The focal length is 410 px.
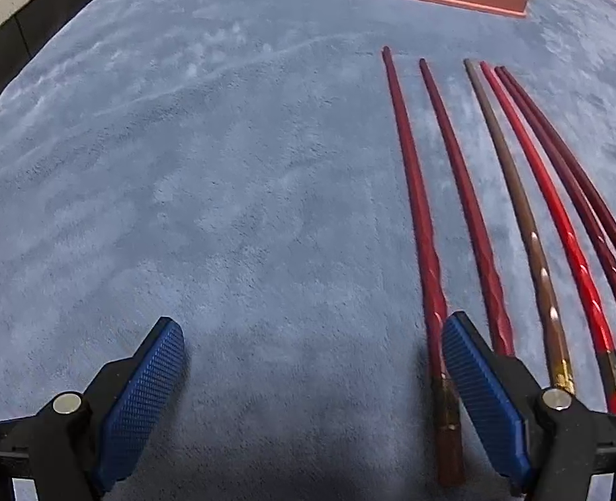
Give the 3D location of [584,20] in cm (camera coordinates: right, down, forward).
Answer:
(31.5, -24.8, 32.5)

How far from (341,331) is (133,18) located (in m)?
0.276

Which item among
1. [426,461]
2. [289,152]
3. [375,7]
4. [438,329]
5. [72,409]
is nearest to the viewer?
[72,409]

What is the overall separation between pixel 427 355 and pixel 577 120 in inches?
7.83

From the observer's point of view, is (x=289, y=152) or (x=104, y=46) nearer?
(x=289, y=152)

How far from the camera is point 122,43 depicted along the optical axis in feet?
0.774

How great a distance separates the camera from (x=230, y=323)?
0.142m

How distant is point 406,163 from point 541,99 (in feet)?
0.428

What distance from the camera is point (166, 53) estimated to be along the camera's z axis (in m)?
0.227

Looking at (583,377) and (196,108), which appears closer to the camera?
(583,377)

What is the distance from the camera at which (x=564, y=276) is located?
0.158 meters

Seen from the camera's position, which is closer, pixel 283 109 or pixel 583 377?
pixel 583 377

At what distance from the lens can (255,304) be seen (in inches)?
5.78

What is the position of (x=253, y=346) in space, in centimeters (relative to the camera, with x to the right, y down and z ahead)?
(-1.9, 3.4, 13.9)

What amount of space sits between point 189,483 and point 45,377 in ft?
0.219

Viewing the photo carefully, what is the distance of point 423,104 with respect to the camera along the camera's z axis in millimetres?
210

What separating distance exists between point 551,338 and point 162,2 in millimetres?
346

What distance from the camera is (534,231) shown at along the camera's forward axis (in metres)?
0.166

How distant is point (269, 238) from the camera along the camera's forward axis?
161 mm

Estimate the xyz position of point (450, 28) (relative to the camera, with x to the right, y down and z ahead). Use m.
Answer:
(0.111, -0.169, 0.266)

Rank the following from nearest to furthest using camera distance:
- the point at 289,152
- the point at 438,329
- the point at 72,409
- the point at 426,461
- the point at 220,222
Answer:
the point at 72,409
the point at 426,461
the point at 438,329
the point at 220,222
the point at 289,152

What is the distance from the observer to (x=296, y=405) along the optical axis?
0.424 ft

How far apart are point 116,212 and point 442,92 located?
189 millimetres
